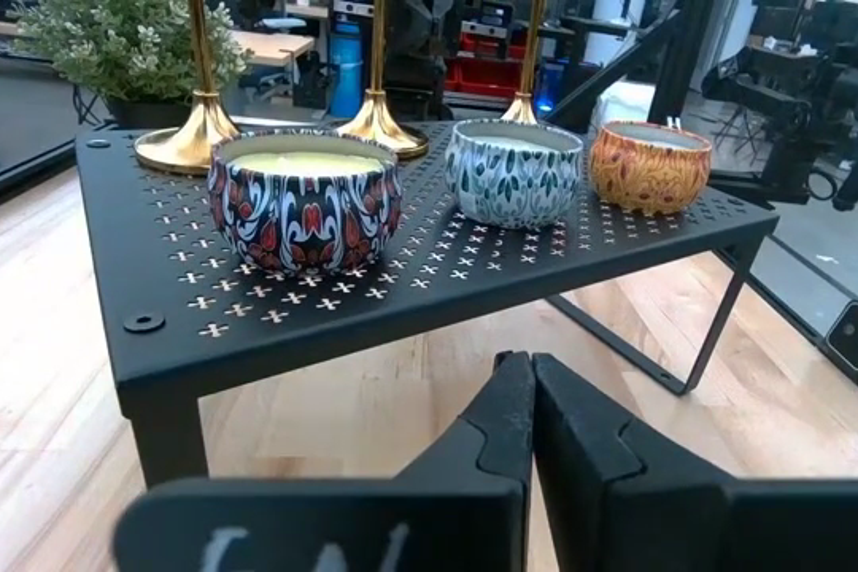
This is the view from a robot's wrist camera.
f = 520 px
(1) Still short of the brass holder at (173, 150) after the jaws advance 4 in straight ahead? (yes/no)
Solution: Yes.
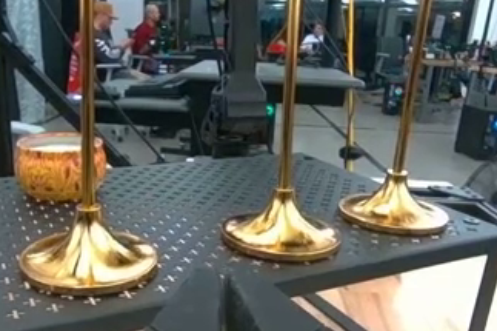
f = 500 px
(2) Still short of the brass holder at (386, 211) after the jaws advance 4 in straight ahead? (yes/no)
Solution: Yes.
